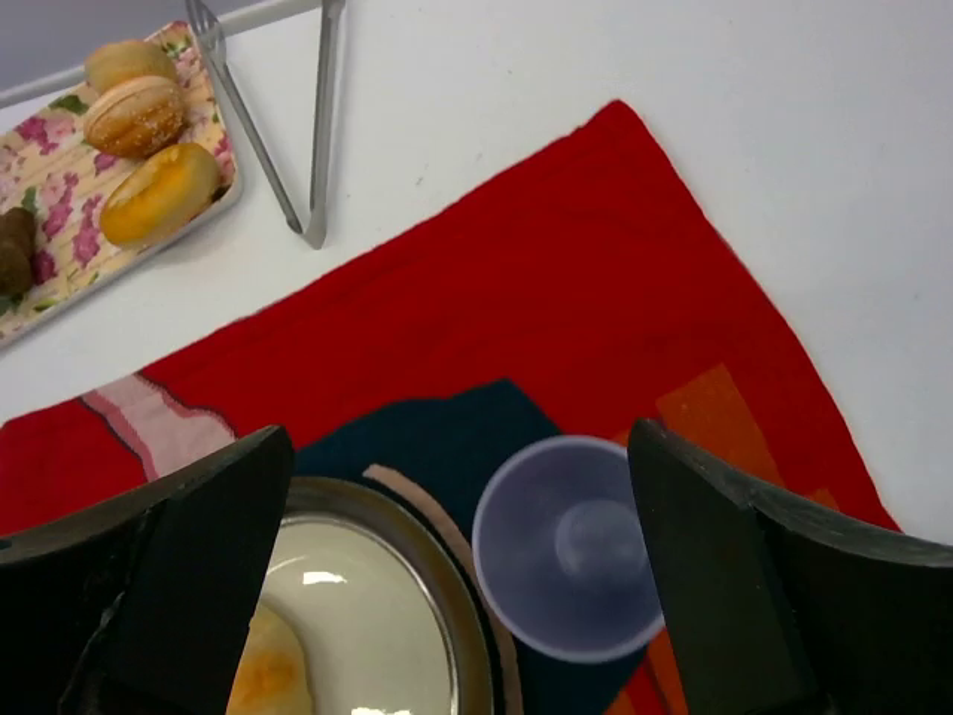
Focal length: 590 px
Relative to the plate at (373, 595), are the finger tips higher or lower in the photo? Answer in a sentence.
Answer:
The finger tips are higher in the photo.
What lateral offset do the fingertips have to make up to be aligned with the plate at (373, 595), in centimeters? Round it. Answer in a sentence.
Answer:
The off-center distance of the plate at (373, 595) from the gripper centerline is 5 cm to the left.
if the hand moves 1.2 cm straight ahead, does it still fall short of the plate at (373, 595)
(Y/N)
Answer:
Y
